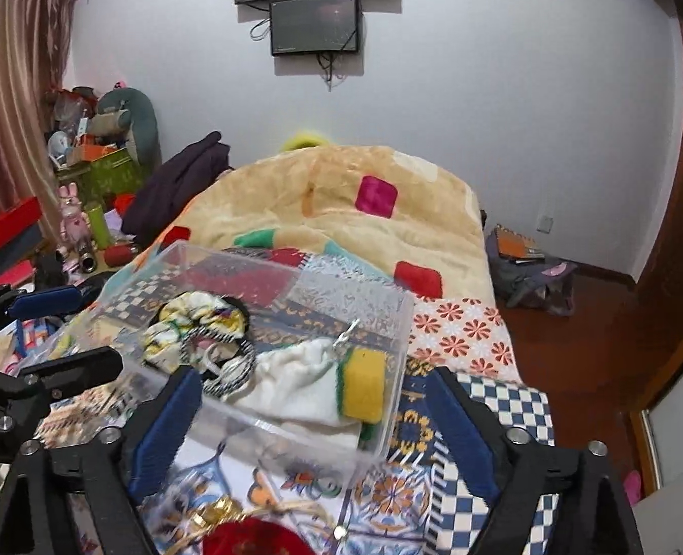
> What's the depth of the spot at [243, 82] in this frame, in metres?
1.281 metres
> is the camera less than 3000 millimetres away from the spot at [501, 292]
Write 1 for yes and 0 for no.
1
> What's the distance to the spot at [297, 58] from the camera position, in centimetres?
119.0 centimetres
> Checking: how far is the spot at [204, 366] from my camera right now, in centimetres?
21.4 centimetres
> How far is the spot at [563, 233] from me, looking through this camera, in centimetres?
143.3 centimetres
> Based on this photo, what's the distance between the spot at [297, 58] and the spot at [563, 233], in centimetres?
163.9 centimetres
